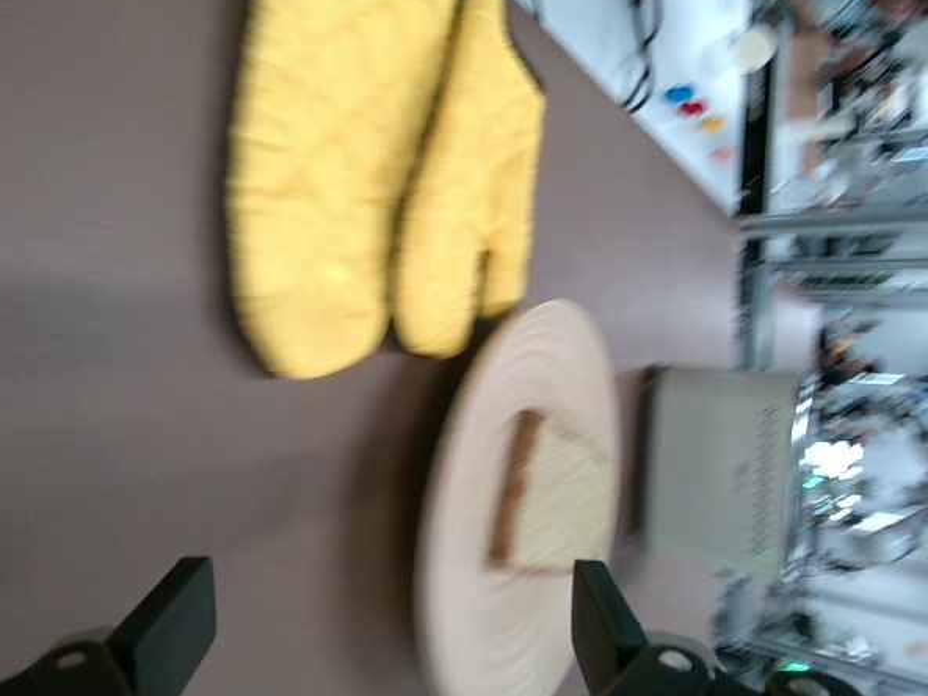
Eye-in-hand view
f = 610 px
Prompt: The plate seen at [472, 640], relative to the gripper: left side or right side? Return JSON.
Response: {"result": "right"}

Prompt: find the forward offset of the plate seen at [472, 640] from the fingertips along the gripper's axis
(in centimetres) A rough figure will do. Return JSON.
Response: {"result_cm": 24}

